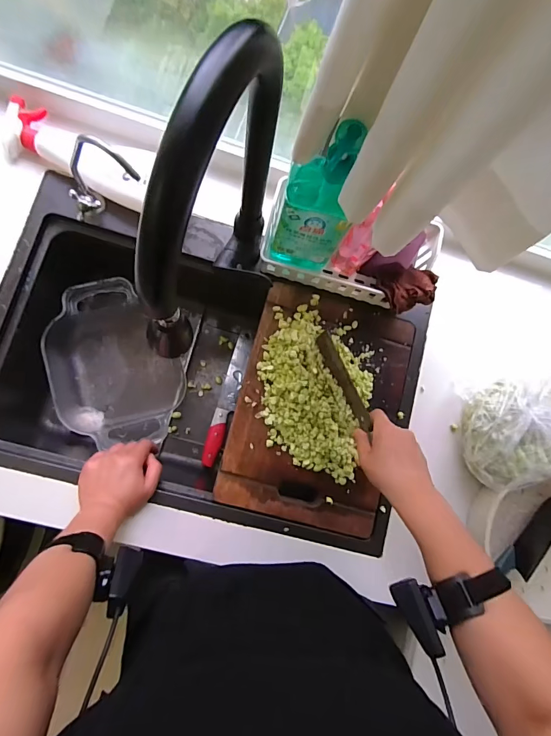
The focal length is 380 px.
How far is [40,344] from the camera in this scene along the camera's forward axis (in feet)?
2.154

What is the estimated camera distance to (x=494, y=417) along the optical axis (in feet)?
1.953

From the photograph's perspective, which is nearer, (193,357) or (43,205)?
(43,205)

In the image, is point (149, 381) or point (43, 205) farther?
point (149, 381)

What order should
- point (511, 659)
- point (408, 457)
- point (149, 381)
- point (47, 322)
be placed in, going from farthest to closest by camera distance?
point (149, 381) → point (47, 322) → point (408, 457) → point (511, 659)

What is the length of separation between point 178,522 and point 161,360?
33.9cm

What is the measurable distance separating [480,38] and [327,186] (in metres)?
0.246

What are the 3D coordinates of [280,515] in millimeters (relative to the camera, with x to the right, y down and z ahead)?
(7, 228, 587)

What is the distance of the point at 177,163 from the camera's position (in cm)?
21.2

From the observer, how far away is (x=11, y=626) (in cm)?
29.0

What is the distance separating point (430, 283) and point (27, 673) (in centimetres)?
63.3

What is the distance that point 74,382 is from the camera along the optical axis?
2.473 feet

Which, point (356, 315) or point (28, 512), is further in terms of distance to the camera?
point (28, 512)

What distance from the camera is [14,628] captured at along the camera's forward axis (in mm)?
288

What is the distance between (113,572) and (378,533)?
1.306 ft

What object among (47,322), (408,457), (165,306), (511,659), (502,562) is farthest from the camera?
(47,322)

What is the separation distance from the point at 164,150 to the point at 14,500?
86.9cm

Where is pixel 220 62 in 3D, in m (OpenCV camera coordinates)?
(-0.030, -0.166, 0.207)

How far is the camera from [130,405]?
761mm

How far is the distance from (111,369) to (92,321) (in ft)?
0.352

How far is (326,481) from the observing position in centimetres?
61.0

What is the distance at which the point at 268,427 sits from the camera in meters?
0.605

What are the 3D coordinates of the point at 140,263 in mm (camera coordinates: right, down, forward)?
(-86, -66, 241)
